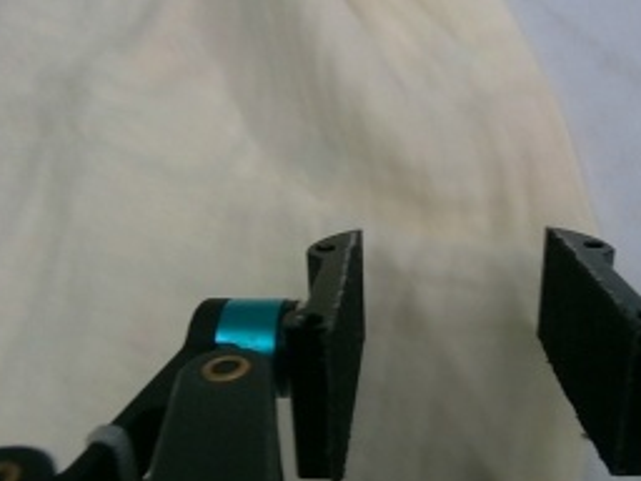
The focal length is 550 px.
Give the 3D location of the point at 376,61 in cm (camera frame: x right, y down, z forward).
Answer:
(1.6, -4.9, 15.1)

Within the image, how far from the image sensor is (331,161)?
13.9 cm

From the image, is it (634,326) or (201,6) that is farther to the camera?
(201,6)

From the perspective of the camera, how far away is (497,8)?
15.1 cm

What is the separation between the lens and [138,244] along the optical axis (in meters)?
0.141

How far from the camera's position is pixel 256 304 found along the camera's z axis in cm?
8.6

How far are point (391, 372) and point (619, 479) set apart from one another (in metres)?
0.048

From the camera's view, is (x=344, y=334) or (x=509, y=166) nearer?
(x=344, y=334)

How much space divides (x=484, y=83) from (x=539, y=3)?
0.034 meters

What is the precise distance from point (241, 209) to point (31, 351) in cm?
5.8

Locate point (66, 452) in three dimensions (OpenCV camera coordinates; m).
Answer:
(-0.051, 0.043, 0.116)

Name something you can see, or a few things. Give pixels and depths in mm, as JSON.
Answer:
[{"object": "cloth", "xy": [179, 181], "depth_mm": 147}]

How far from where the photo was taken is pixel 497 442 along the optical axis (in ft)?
0.328

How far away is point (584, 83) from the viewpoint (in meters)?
0.135

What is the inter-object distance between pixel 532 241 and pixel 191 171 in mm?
88

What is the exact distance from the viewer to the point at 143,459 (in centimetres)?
6.9

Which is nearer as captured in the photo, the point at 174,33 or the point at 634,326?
the point at 634,326

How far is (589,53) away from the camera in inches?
5.48
